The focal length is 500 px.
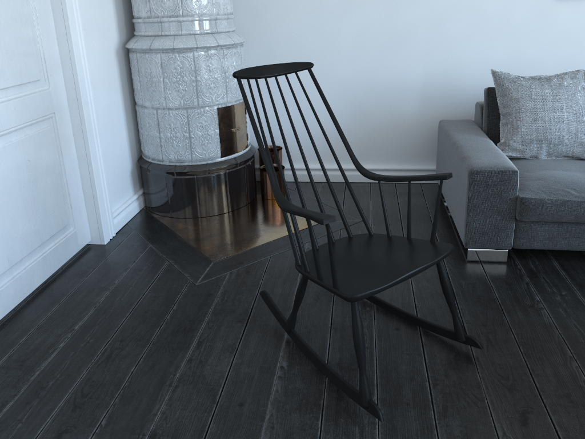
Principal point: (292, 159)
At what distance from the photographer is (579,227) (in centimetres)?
232

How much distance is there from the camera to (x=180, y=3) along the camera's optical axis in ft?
9.17

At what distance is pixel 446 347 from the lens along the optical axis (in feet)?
6.11

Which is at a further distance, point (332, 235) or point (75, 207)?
point (75, 207)

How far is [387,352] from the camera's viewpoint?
1.85m

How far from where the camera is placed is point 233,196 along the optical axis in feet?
10.4

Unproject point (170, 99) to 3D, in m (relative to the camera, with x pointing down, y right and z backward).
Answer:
(-0.34, -0.70, -2.90)

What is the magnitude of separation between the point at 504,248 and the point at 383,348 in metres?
0.90

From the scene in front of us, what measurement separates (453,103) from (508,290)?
150cm

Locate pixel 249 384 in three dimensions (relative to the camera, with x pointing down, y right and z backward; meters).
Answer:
(0.77, -0.15, -1.72)

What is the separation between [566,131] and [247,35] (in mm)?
2028

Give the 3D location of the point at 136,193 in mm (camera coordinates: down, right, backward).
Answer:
(217, -994, -3212)

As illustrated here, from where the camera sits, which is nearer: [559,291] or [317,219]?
[317,219]

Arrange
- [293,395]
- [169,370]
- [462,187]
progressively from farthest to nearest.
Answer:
[462,187] → [169,370] → [293,395]

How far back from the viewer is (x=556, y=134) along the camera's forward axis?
263 centimetres

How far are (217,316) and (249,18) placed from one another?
6.71ft

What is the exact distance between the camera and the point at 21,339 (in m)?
2.00

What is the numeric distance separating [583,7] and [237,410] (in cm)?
300

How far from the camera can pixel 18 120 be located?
2.20m

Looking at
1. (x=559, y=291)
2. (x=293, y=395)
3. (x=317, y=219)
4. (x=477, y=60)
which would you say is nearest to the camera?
(x=317, y=219)

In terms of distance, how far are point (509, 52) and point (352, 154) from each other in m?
1.77

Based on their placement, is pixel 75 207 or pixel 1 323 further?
pixel 75 207

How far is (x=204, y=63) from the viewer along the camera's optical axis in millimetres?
2872
